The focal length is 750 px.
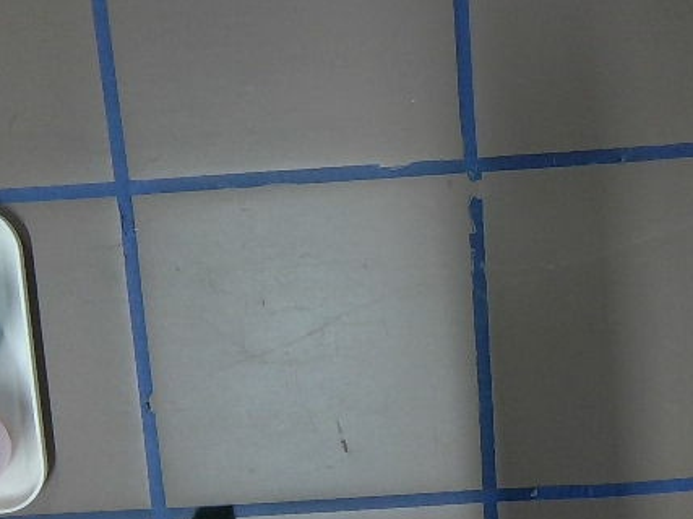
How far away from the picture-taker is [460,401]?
1.741 feet

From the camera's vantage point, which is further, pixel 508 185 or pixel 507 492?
pixel 507 492

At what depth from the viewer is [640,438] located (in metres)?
0.524

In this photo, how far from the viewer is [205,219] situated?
52.6 cm

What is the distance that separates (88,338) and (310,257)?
0.168 m

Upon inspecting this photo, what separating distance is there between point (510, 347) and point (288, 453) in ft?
0.578

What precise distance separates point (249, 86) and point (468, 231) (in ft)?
0.580

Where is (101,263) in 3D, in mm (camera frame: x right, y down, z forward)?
(-169, 3, 537)

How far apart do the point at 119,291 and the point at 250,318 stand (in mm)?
93

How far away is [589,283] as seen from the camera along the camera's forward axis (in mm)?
510

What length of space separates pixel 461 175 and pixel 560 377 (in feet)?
0.519

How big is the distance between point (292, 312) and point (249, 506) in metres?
0.149

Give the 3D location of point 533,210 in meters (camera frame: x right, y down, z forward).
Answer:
(0.127, -0.034, 0.505)

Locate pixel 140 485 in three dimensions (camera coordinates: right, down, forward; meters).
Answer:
(-0.149, 0.164, 0.561)

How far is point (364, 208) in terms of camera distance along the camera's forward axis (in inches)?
20.28

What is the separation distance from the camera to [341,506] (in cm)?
55.1

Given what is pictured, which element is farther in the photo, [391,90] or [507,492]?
[507,492]

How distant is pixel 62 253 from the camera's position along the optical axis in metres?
0.538

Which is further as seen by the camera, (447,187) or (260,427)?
(260,427)

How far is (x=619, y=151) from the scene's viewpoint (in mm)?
494

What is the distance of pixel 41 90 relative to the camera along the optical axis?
52.1 cm
